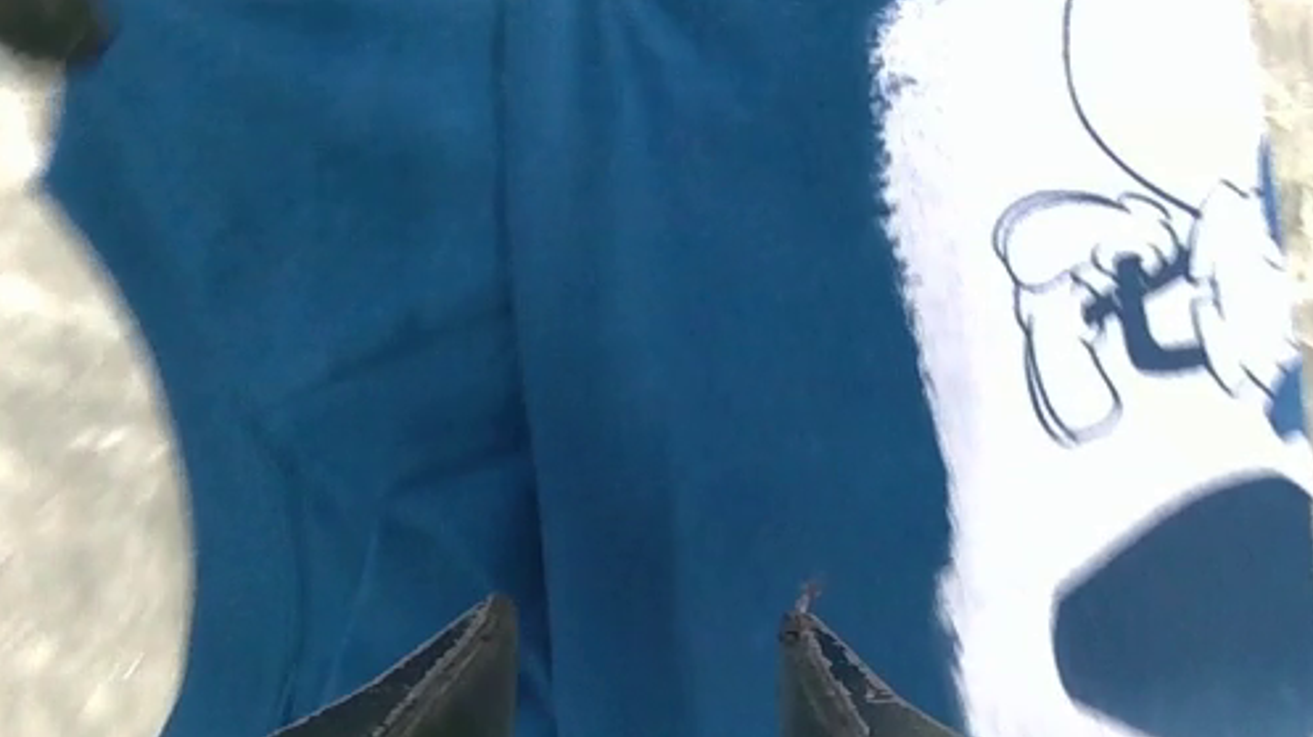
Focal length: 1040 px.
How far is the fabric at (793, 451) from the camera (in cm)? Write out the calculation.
Actual size ≈ 23.4 cm
Endpoints: (197, 529), (1295, 386)
Size in pixels = √((1295 - 197)² + (529 - 386)²) = 1107 px
Distance = focal length × actual size / size in pixels = 1040 × 23.4 / 1107 = 22.0 cm
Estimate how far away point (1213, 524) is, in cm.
20.4
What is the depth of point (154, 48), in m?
0.217
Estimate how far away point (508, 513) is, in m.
0.222
